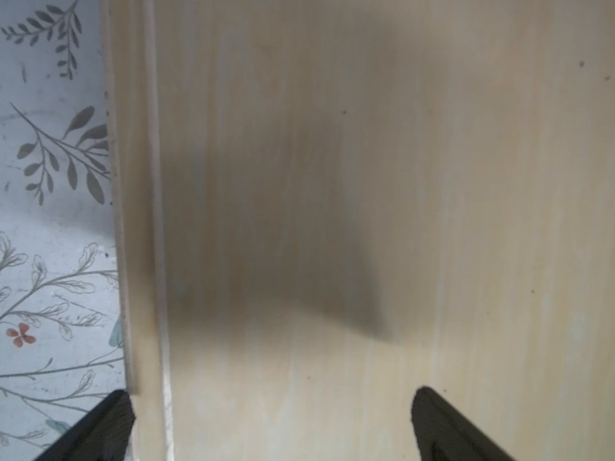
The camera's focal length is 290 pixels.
how far is it the spot at pixel (571, 0) to the spot at pixel (208, 434)
(Unit: metres) Number only.
Answer: 0.200
Check whether the spot at pixel (208, 434) lies at a greater depth than the spot at pixel (456, 264).
Answer: No
What's the distance to the spot at pixel (397, 146) from the camera position (metres)? Number only.
Answer: 0.115
I'm wondering how far the spot at pixel (290, 230) is from the spot at pixel (397, 146). (Unit: metres) Number only.
Answer: 0.050
Which sits further from the lens, the spot at pixel (571, 0) or the spot at pixel (198, 203)?
Answer: spot at pixel (571, 0)
Distance of the spot at pixel (338, 67) from the lens (metres)? Number only.
Answer: 0.106
